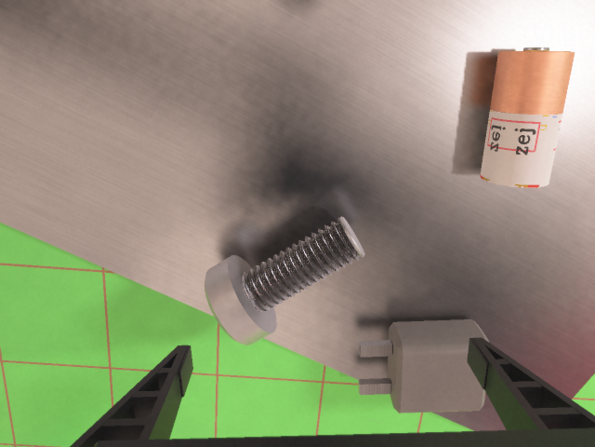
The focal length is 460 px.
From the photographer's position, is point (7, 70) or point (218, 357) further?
point (218, 357)

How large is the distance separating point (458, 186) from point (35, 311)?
0.693 ft

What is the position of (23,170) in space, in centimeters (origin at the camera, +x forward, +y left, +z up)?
(20.1, 12.0, 2.3)

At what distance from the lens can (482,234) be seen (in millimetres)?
212

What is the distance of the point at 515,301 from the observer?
0.733 feet

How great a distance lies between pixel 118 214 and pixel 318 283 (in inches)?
3.85

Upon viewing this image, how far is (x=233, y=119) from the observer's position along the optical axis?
0.194 meters

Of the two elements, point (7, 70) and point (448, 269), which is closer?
point (7, 70)

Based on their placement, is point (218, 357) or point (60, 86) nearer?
point (60, 86)

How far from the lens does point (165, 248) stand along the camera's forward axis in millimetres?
214

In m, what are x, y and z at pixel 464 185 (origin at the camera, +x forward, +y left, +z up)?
(0.204, -0.074, 0.017)

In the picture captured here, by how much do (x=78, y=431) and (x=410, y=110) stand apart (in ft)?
0.790

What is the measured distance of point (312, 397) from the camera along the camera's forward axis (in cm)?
24.5

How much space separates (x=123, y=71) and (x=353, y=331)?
159mm

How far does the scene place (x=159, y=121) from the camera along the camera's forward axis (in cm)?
19.4

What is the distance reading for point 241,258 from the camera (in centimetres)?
21.0

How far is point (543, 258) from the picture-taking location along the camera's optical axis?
0.708 feet
